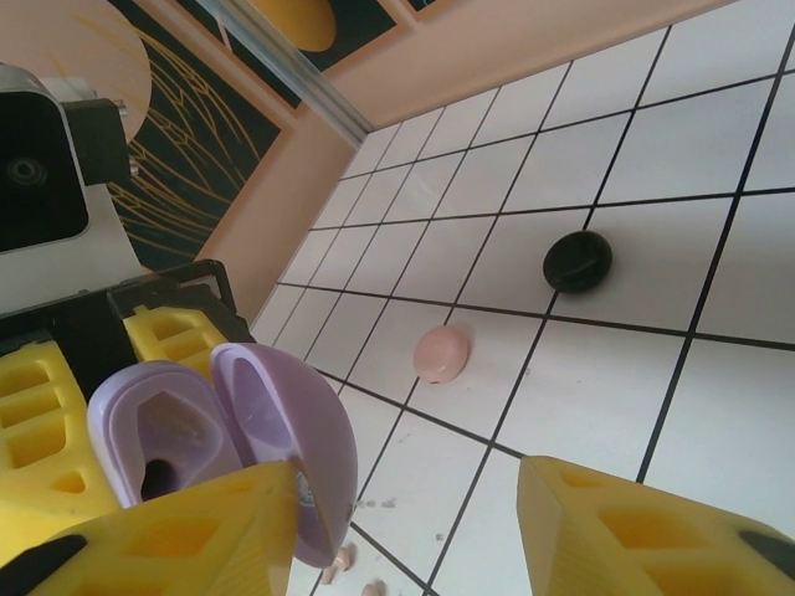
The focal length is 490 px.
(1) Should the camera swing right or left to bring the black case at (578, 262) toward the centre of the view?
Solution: Right
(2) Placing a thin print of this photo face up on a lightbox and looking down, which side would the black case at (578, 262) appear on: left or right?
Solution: Right
